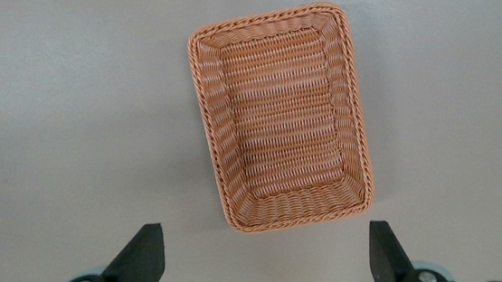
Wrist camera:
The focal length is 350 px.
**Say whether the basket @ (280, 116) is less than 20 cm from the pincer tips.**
No.

